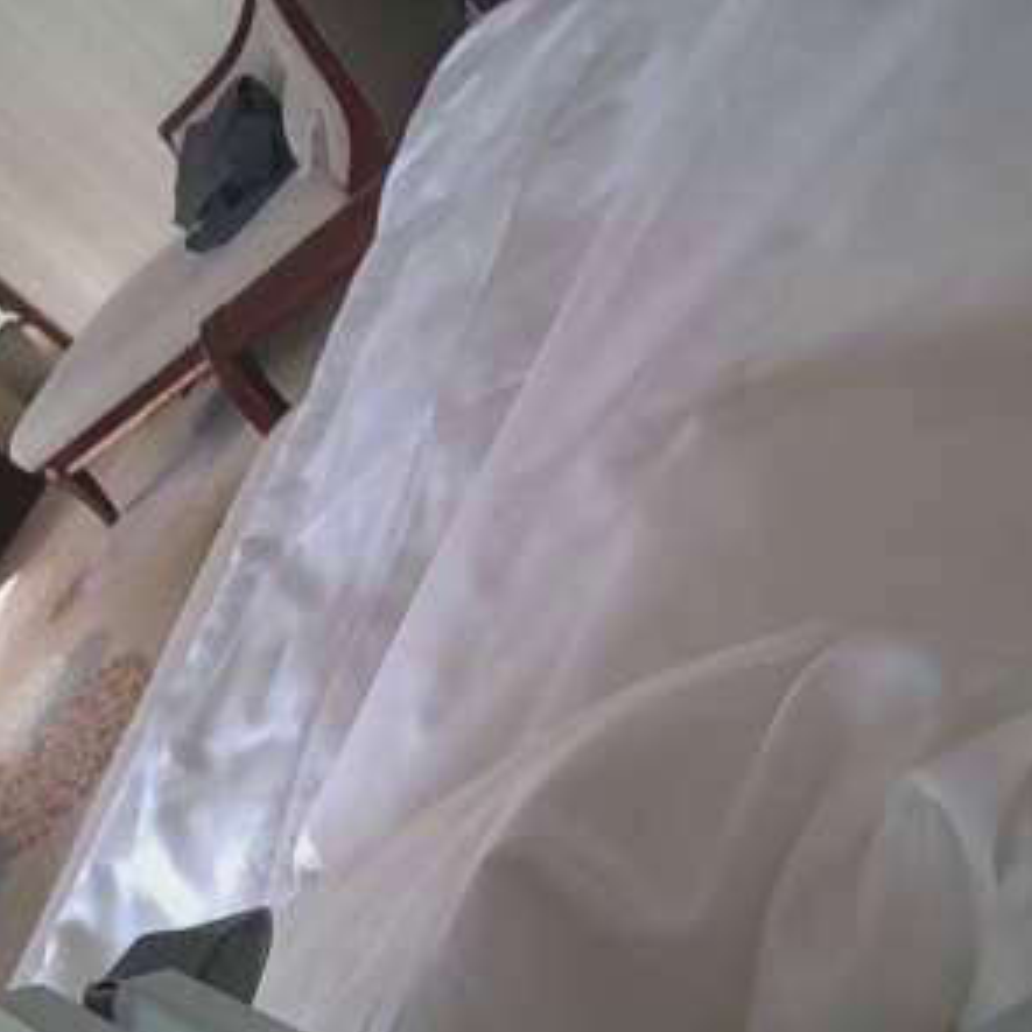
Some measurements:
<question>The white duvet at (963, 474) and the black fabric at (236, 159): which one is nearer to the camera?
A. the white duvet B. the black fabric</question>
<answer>A. the white duvet</answer>
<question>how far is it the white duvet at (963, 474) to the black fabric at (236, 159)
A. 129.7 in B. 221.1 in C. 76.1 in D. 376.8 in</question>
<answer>A. 129.7 in</answer>
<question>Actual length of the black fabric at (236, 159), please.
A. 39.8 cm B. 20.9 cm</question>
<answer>A. 39.8 cm</answer>
